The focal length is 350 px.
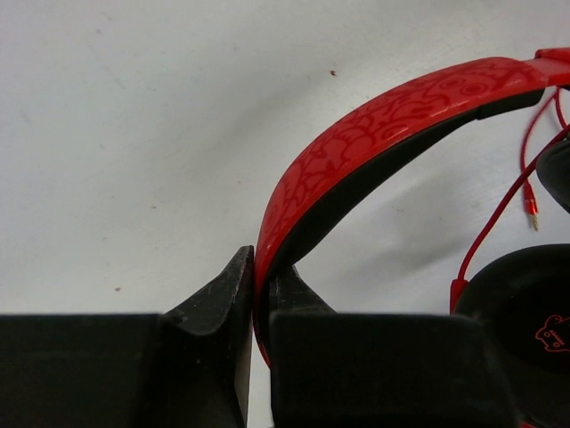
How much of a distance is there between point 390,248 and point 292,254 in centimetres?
22.6

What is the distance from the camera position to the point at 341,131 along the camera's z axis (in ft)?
0.322

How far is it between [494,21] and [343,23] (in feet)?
0.374

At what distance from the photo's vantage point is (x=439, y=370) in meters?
0.031

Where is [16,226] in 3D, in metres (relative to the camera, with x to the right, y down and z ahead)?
(-0.298, 0.011, 0.393)

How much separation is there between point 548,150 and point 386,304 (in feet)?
0.745

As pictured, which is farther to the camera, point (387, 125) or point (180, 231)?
point (180, 231)

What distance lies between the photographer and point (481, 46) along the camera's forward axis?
10.55 inches

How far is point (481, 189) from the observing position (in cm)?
28.7

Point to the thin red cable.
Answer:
(492,221)

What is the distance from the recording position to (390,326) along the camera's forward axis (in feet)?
0.110

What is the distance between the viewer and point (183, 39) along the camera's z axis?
315 millimetres

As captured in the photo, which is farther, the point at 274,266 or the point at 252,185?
the point at 252,185

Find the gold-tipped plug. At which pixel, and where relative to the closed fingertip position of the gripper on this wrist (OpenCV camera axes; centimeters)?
(532, 209), offset (21.2, -2.4, 13.1)

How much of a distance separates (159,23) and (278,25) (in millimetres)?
111

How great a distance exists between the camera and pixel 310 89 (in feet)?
0.985

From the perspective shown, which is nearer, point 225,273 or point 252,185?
point 225,273

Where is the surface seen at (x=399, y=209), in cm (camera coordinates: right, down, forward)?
(10.5, -0.6, 30.4)

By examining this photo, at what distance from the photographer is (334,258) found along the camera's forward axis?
32.4 cm
